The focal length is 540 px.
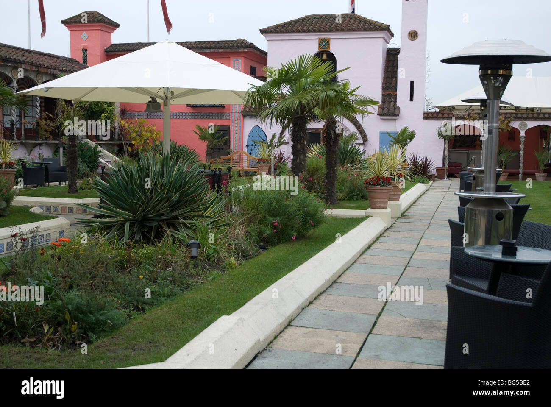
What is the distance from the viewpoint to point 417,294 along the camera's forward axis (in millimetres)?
5980

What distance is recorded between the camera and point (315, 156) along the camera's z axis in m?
15.4

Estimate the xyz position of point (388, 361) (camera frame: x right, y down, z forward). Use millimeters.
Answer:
(865, 1210, 4117)

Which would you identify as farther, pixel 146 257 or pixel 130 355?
pixel 146 257

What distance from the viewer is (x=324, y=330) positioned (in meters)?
4.80

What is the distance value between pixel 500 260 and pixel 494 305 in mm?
541

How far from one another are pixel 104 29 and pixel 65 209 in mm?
18217

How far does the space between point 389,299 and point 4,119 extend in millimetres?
16853

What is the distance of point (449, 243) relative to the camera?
9062 millimetres

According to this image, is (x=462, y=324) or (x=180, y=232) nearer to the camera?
(x=462, y=324)

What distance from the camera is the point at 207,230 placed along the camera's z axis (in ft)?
22.5

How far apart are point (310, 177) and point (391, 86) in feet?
45.2

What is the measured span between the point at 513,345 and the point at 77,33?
1050 inches

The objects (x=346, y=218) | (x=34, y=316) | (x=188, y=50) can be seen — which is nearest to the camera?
(x=34, y=316)

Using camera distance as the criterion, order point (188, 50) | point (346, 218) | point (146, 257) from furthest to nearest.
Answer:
point (346, 218), point (188, 50), point (146, 257)

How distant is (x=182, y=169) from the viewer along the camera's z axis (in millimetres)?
7074

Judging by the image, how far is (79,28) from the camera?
25.7 meters

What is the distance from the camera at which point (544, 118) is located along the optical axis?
22531mm

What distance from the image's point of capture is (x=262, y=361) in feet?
13.5

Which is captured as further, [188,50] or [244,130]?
[244,130]

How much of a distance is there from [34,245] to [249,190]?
11.3 ft

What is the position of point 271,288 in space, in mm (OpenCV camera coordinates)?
(-35, 835, 5238)

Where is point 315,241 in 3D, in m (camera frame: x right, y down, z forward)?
(0.63, 0.59, 8.38)
